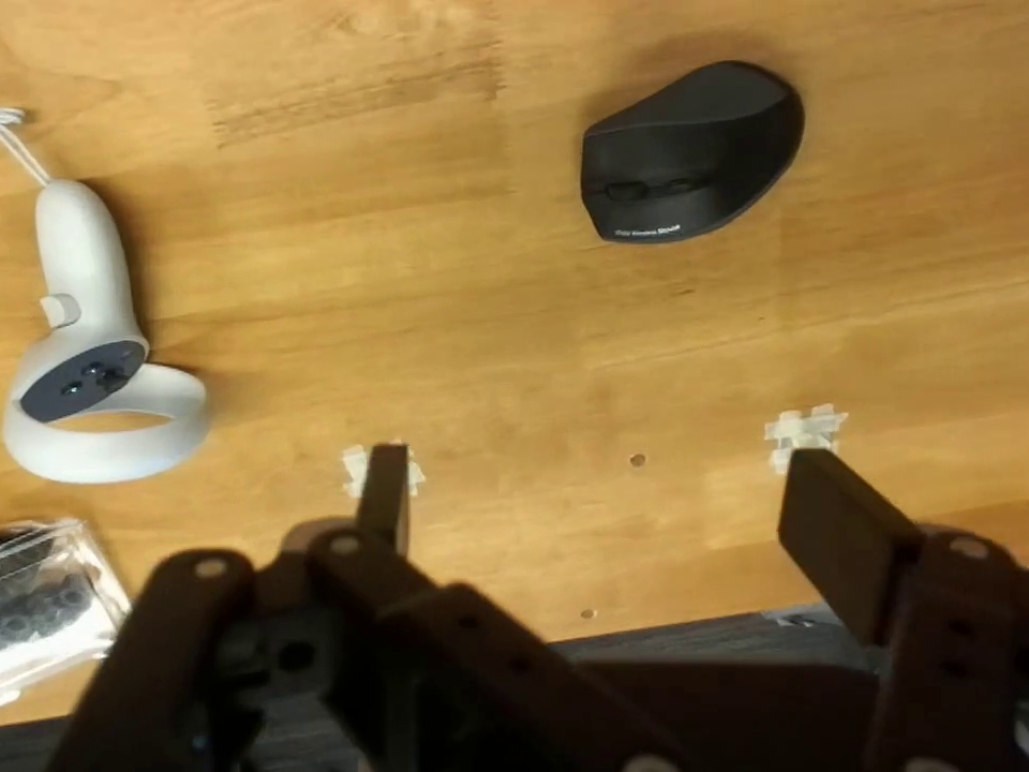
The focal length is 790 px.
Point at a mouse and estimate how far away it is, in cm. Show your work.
Pixel: (688, 153)
Endpoints: (659, 91), (729, 222)
Size in pixels = √((729 − 659)² + (222 − 91)²) = 149 px
True size ≈ 6.7 cm
Distance from the camera = focal length × true size ÷ size in pixels = 790 × 6.7 ÷ 149 = 35.5 cm
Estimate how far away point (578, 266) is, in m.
0.411
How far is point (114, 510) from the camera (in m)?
0.489
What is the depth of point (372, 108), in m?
0.364
